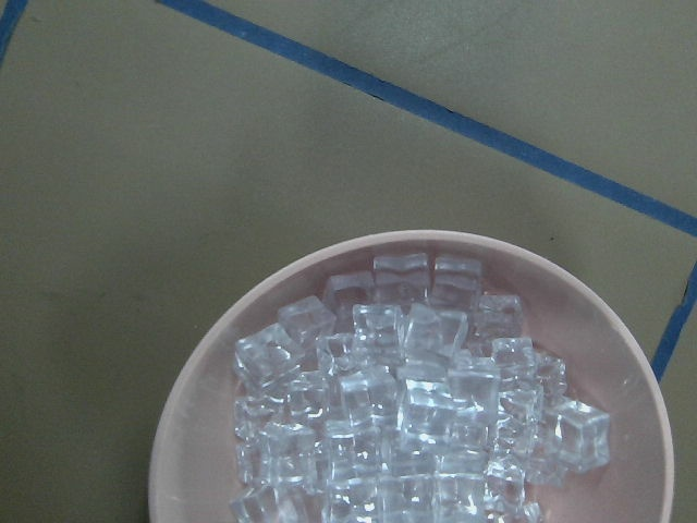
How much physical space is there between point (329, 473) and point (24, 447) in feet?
0.587

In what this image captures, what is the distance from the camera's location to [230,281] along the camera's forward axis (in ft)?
0.913

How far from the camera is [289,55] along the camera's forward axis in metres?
0.269

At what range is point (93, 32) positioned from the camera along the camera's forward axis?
0.865 ft

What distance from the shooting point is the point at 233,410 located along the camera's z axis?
0.810 ft

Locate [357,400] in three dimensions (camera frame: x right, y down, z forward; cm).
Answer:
(0.4, 6.4, 23.0)

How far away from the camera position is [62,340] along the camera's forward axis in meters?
0.277

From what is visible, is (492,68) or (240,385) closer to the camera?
(240,385)

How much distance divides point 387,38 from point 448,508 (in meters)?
0.240

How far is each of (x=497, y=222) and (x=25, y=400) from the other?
28.1 centimetres

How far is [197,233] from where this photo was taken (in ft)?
0.904

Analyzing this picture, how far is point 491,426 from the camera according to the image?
23.4cm

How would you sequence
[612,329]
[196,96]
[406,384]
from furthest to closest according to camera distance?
[196,96], [406,384], [612,329]

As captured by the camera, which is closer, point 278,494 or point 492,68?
point 278,494

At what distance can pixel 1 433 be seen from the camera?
28.0 centimetres

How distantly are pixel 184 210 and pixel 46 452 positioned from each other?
0.517 feet

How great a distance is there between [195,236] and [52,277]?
3.17 inches

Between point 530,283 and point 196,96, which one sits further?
point 196,96

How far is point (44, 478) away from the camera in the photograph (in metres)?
0.283

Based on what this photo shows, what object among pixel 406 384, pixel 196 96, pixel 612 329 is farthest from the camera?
pixel 196 96

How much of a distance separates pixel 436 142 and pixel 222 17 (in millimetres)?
131

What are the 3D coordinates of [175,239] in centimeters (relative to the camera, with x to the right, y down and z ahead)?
(-9.5, -1.1, 27.5)

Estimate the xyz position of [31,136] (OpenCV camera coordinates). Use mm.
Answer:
(-170, -65, 267)
